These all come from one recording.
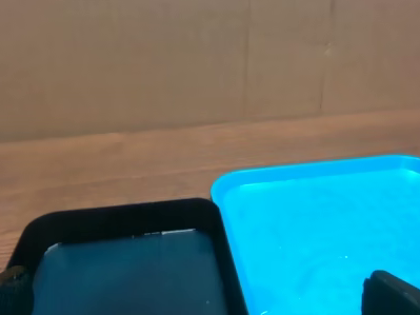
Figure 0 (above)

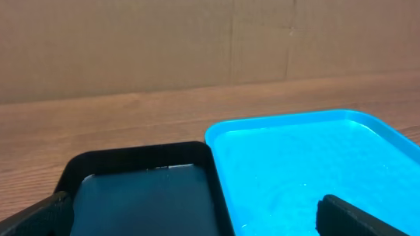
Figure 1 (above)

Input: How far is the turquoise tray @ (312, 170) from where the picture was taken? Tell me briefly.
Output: 35.6cm, roughly.
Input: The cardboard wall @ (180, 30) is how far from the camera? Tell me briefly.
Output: About 56.3cm from the camera.
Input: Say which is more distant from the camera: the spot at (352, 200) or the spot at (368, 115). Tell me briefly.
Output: The spot at (368, 115) is further.
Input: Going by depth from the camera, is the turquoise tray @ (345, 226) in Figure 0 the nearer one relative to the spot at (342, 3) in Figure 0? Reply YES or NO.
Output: YES
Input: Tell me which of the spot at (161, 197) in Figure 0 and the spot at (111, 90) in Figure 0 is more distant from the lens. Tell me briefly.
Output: The spot at (111, 90) in Figure 0 is the more distant one.
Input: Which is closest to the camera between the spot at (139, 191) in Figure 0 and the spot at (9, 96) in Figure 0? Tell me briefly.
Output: That would be the spot at (139, 191) in Figure 0.
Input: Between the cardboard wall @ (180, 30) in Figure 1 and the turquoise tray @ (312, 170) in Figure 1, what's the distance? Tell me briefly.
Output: The distance is about 39.8cm.
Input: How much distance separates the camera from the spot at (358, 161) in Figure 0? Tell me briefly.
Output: Depth: 46.3cm.
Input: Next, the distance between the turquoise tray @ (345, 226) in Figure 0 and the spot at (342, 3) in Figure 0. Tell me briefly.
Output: About 39.9cm apart.
